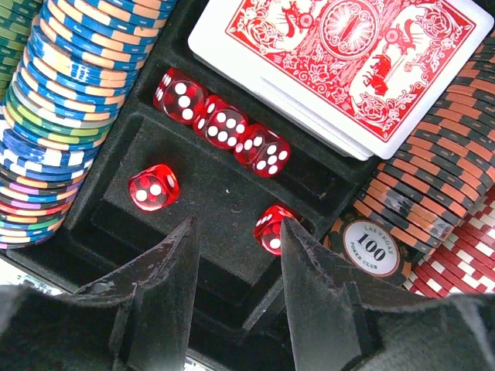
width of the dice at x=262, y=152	2.1 centimetres
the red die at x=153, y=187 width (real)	2.3 centimetres
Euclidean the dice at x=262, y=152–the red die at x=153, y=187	5.1 centimetres
